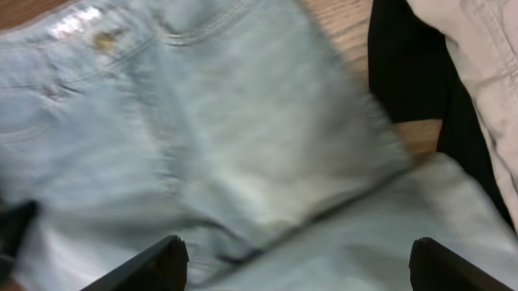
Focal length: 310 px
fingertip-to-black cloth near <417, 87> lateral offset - right: 93 mm
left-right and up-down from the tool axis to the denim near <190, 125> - left: 105 mm, then down: 42 mm
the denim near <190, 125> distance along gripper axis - 206 mm
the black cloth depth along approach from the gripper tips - 169 mm
